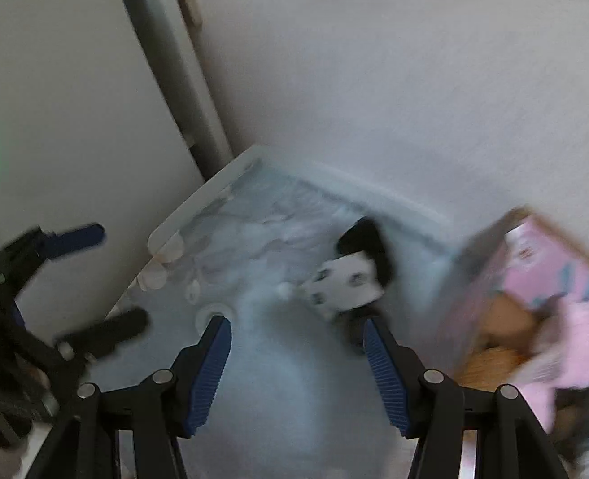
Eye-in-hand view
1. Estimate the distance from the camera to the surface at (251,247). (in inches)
approx. 11.0 inches
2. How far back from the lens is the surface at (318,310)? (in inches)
approx. 9.1 inches
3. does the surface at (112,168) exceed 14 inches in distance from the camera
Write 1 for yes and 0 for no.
0
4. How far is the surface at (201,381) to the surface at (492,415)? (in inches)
approx. 3.6 inches
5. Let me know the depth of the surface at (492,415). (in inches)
approx. 2.1 inches
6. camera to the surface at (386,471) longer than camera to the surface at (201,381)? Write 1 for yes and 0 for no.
1
